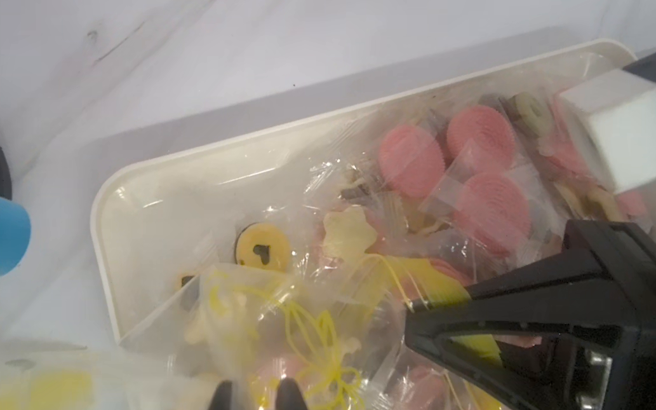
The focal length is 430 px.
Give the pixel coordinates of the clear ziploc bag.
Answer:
(321, 367)

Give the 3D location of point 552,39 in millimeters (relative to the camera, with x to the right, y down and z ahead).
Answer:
(170, -121, 354)

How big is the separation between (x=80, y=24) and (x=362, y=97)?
0.610 ft

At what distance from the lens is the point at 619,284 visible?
0.584ft

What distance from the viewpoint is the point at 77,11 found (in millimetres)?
234

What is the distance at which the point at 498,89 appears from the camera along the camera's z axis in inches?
12.14

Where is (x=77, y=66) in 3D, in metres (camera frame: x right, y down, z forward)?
(-0.150, -0.077, 0.230)

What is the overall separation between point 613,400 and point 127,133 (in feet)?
0.817

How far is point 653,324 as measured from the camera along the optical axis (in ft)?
0.542

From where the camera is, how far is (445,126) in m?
0.286

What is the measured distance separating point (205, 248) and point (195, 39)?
124 mm

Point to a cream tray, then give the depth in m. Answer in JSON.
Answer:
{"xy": [111, 214], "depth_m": 0.219}

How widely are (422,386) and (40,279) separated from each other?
0.200 metres

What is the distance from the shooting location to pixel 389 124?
28.0 cm

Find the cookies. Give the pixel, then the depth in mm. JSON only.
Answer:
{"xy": [486, 204], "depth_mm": 270}

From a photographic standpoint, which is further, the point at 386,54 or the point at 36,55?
the point at 386,54

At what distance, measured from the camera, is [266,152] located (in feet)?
0.837

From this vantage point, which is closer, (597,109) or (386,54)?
(597,109)

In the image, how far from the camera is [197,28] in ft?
0.847

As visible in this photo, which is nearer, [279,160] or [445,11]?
[279,160]
